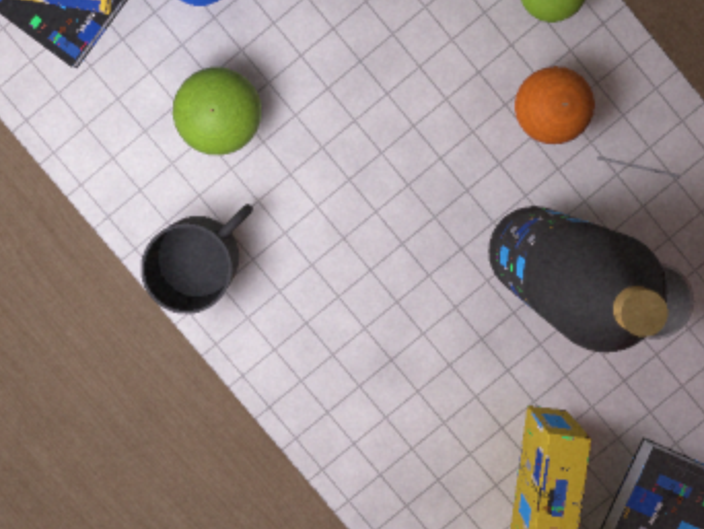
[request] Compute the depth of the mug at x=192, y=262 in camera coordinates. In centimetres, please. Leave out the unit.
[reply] 90.2
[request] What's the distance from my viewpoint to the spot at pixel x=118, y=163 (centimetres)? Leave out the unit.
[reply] 89.0
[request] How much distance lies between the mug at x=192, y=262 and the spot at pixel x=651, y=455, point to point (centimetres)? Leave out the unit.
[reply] 47.5
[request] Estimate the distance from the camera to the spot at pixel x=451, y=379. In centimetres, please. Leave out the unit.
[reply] 93.0
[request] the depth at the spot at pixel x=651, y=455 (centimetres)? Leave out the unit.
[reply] 91.7
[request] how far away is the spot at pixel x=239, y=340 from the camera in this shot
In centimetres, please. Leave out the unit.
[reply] 91.8
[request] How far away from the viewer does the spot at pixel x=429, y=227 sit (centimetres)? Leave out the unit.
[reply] 90.8
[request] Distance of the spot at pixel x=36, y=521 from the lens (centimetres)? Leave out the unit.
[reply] 166.3
